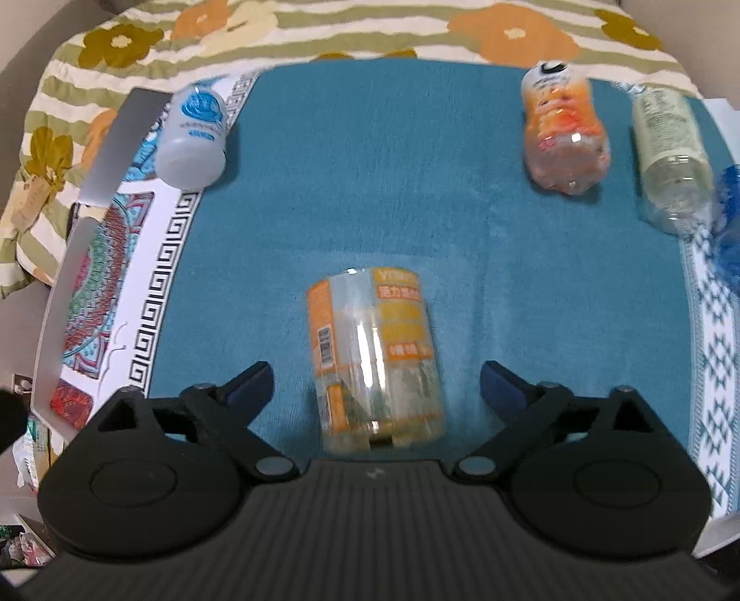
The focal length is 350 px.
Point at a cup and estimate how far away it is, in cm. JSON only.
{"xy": [375, 356], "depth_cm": 14.2}
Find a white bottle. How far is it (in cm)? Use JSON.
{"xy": [193, 139], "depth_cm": 21.7}
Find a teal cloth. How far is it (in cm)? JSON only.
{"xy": [370, 194], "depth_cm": 23.6}
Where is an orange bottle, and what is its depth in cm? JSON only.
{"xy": [564, 130], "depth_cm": 17.0}
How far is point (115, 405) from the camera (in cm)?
6.9
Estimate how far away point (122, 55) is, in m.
0.694
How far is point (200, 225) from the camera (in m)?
0.252
